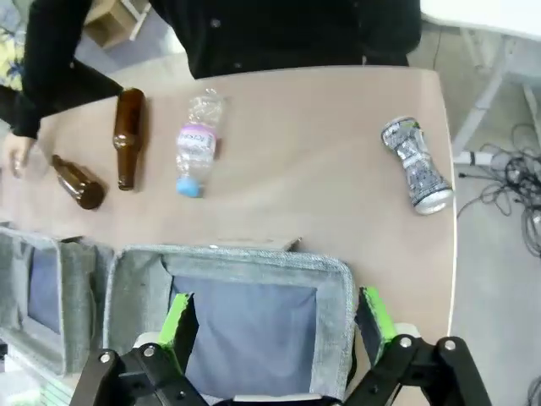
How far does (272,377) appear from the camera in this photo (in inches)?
13.17

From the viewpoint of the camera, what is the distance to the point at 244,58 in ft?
1.530

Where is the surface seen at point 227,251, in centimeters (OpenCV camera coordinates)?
(-4.3, 4.2, 30.6)

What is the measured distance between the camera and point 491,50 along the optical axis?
48.51 inches

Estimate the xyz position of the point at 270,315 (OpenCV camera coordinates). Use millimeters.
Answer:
(1, 127, 355)

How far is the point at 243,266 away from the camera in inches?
14.84

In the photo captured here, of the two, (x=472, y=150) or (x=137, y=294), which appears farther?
(x=472, y=150)

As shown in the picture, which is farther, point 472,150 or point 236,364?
point 472,150

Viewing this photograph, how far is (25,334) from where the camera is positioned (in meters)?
0.445

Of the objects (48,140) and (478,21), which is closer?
(478,21)

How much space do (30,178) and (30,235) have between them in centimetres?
32.5

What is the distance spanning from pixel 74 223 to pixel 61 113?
33.7cm

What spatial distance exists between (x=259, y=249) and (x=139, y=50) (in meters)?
2.300

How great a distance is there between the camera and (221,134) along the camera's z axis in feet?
1.488

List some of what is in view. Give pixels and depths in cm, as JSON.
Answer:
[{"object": "basket", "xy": [237, 258], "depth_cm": 31.4}, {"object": "crushed can", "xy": [416, 165], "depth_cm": 32.1}]

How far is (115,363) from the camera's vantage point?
92 mm

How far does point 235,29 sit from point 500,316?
134.3 cm

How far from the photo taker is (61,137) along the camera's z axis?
23.26 inches
